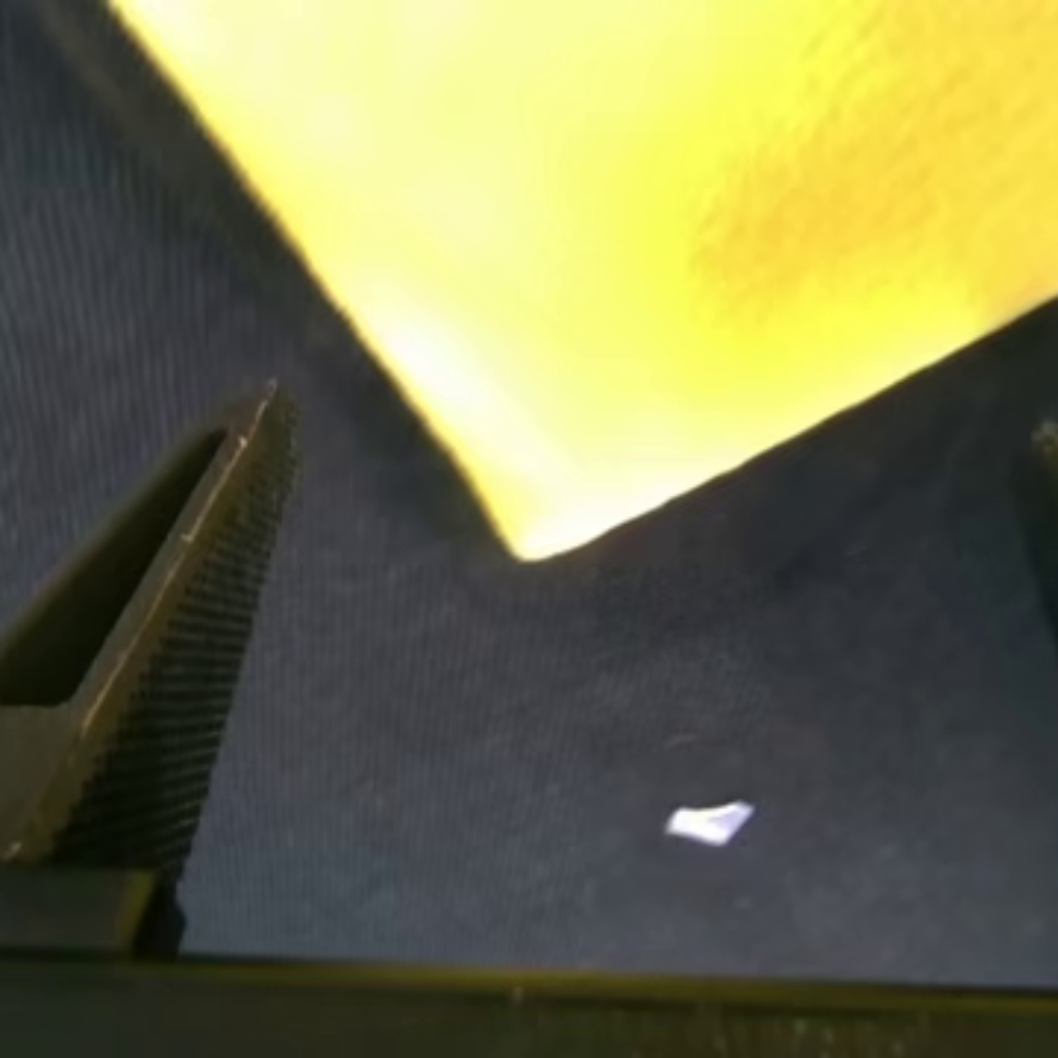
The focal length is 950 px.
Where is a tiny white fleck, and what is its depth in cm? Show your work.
Location: (709, 824)
Opposite edges: (665, 831), (747, 821)
Span in the image = √((747 - 665)² + (831 - 821)²) = 83 px
Real span ≈ 1.7 cm
Distance from the camera = focal length × real span / span in the image = 950 × 1.7 / 83 = 19.5 cm
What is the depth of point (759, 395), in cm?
14.1
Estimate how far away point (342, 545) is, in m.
0.16
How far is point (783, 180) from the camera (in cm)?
12.4
